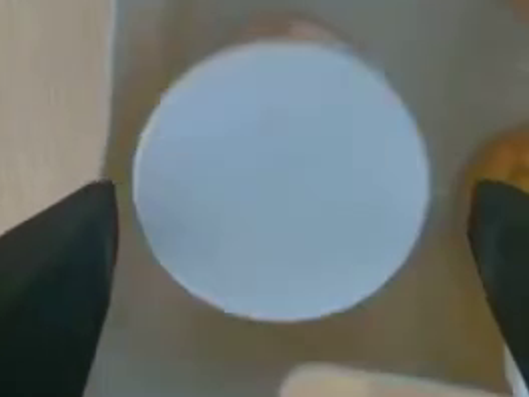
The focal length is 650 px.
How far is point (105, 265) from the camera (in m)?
0.10
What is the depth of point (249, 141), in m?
0.09
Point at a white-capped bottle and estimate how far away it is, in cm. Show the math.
Pixel: (281, 185)
Opposite edges: (149, 247), (412, 115)
Size in pixels = √((412 - 149)² + (247 - 115)²) = 294 px
Physical size ≈ 4.2 cm
Distance from the camera = focal length · physical size / size in pixels = 650 · 4.2 / 294 = 9.3 cm
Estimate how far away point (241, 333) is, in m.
0.18
